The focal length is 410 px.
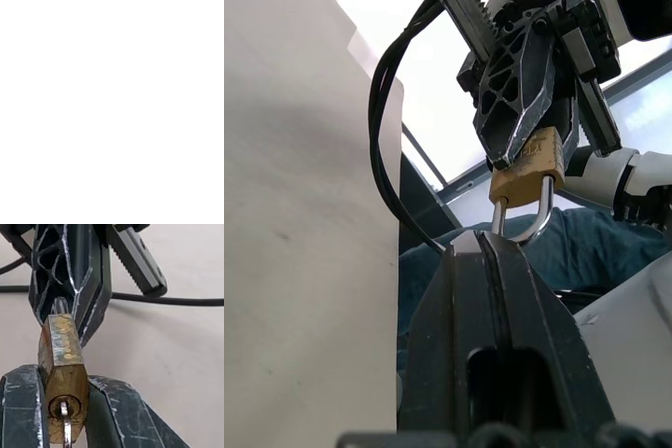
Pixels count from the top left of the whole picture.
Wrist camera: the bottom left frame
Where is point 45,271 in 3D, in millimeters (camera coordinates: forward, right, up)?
(144, -23, 22)

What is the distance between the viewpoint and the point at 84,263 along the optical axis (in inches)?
5.49

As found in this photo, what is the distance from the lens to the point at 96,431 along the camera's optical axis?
8.2cm

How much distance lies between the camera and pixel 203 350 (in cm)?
31.8

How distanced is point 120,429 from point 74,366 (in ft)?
0.061

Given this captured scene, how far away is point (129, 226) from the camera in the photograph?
178mm

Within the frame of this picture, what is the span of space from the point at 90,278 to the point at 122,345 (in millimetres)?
179

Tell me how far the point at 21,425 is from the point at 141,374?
0.231 meters

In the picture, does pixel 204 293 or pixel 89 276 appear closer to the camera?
pixel 89 276

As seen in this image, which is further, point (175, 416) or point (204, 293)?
point (204, 293)

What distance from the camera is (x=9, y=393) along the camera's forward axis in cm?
7.8

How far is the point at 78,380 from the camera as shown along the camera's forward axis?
3.38 inches

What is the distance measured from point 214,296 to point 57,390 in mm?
296

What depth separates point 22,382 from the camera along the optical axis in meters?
0.081

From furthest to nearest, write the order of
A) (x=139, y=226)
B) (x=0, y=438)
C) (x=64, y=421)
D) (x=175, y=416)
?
(x=175, y=416) > (x=139, y=226) > (x=64, y=421) > (x=0, y=438)

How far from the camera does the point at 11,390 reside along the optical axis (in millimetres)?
79

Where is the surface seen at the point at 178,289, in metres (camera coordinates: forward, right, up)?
(0.363, 0.053, 0.038)
